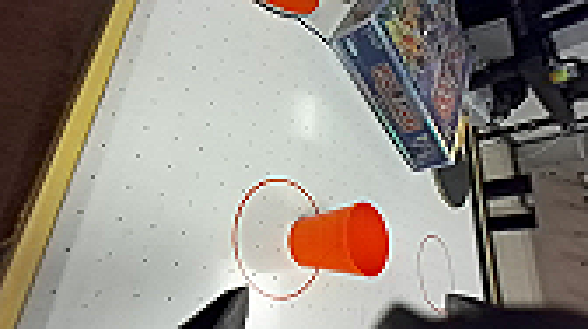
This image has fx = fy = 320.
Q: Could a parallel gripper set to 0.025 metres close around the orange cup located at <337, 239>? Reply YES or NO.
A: NO
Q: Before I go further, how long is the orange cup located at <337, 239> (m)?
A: 0.101
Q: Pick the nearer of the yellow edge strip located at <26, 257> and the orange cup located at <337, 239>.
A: yellow edge strip
